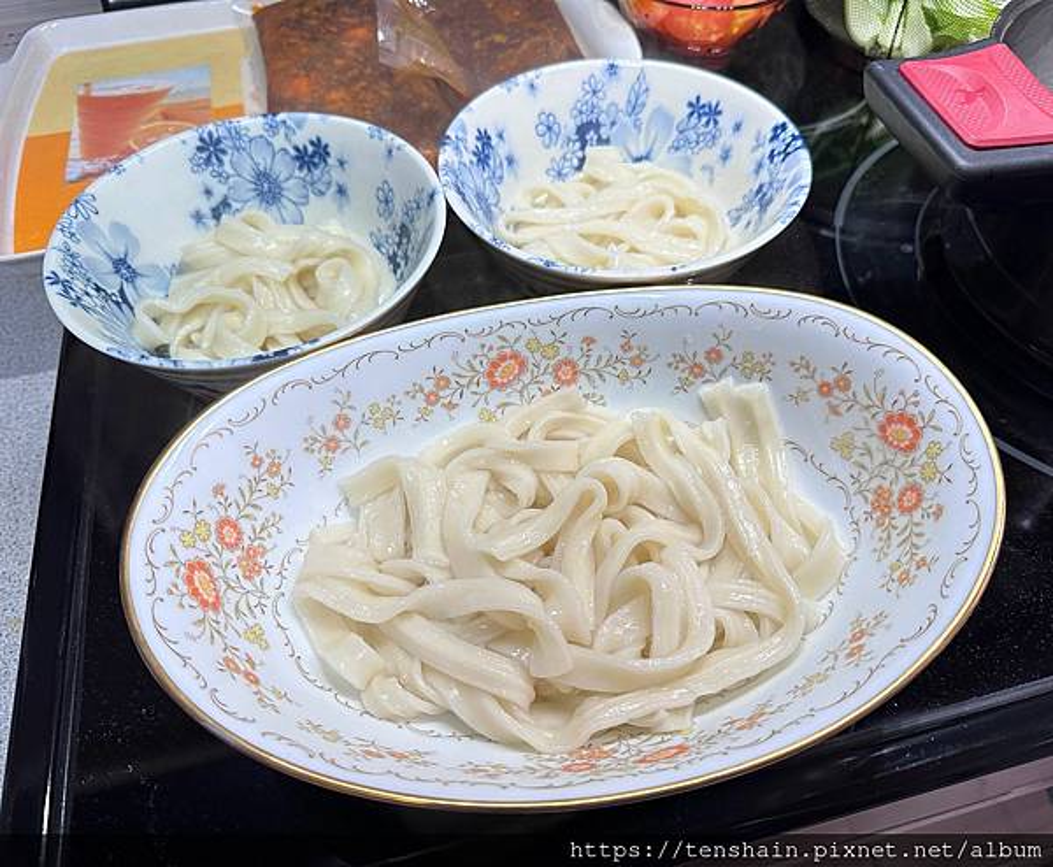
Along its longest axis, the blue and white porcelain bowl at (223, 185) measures 14.9 cm.
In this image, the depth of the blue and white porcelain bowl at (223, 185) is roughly 50.6 cm.
